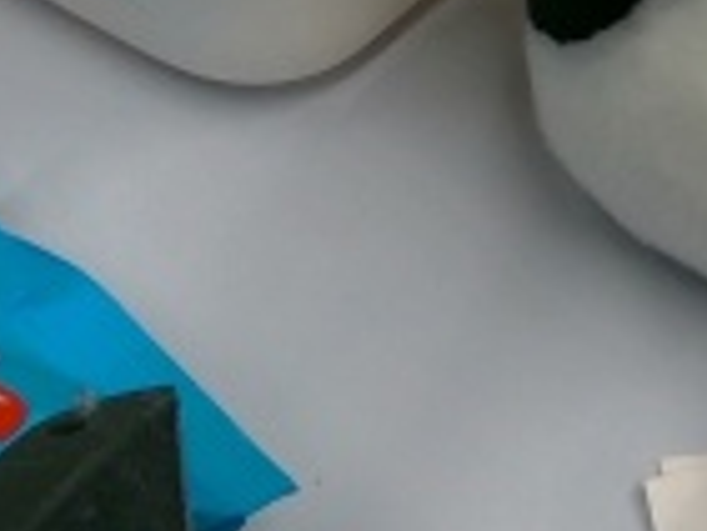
In this image, the depth of the spot at pixel (238, 237) is roughly 218 millimeters.
Along the camera's viewing axis, the spot at pixel (423, 122) is 236 millimeters out.
Looking through the camera, the spot at pixel (513, 528) is about 181 millimeters away.
The distance between the camera and the spot at pixel (513, 247) comes out to 217 millimeters.
The z-distance from the camera to the spot at pixel (298, 82) is 243 millimeters.
In this image, the depth of the spot at pixel (112, 257) is roughly 215 millimeters.
Measured from the camera, the spot at pixel (132, 197) is 224 millimeters away.
